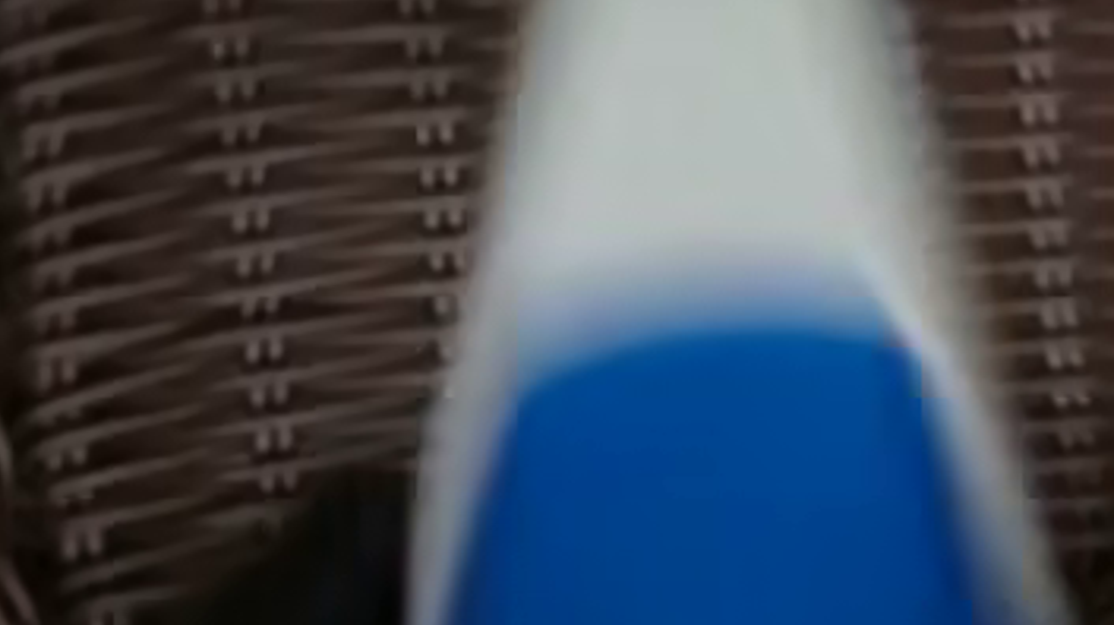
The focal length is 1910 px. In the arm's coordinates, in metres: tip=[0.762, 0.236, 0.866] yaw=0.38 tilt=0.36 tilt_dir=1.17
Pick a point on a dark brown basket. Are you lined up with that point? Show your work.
Dark brown basket: at (187, 80)
Spot straight below the gripper: (491, 132)
Offset right in the image ≈ -0.038 m
Offset up in the image ≈ 0.009 m
Image right, in the arm's axes = (cos(yaw), sin(yaw)) = (cos(0.38), sin(0.38)) = (0.929, 0.371)
Image up, in the arm's axes = (-sin(yaw), cos(yaw)) = (-0.371, 0.929)
Move = offset right * image right + offset up * image up = -0.038 * (0.929, 0.371) + 0.009 * (-0.371, 0.929) = (-0.039, -0.006) m
New position = tip + move = (0.762, 0.236) + (-0.039, -0.006) = (0.723, 0.230) m
Length of the move = sqrt((-0.039)^2 + (-0.006)^2) = 0.039 m
Lined up (within 0.02 m)? 0.039 >= 0.02, so no
